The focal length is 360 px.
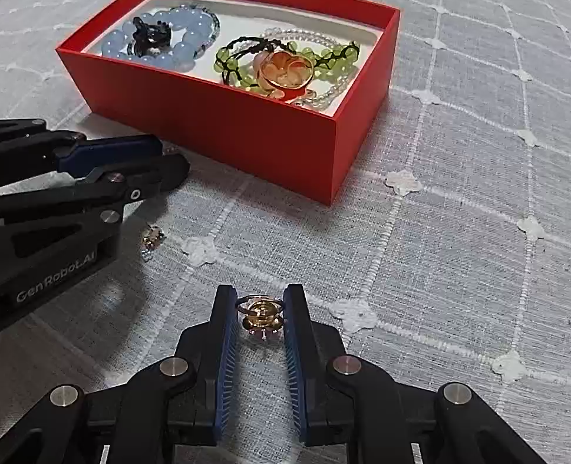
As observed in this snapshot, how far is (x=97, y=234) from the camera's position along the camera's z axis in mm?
111

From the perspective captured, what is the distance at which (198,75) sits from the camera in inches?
6.65

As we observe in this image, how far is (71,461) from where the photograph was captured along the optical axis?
49 mm

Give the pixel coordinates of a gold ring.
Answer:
(261,313)

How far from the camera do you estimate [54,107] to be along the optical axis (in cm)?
21.5

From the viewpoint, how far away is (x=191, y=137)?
0.580 feet

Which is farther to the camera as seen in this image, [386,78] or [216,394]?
[386,78]

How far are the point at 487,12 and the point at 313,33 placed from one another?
0.741ft

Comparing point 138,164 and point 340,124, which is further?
point 138,164

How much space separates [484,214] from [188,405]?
15.3cm

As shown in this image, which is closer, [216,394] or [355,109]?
[216,394]

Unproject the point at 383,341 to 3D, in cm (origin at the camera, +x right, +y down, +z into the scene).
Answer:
(3.8, 4.3, 13.3)

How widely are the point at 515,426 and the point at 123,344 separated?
0.17 m

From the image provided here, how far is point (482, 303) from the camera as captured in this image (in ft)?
0.45

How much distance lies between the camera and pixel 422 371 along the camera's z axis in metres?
0.13

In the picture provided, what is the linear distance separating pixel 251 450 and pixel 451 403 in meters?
0.08

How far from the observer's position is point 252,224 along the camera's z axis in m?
0.16

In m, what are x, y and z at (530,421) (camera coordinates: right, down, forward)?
(0.101, 0.080, 0.108)
